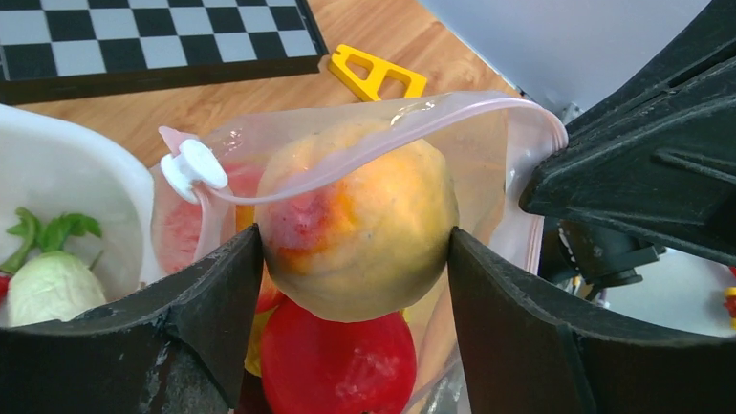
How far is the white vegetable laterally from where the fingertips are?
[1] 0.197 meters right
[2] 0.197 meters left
2
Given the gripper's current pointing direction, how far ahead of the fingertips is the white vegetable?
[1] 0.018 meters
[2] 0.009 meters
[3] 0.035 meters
3
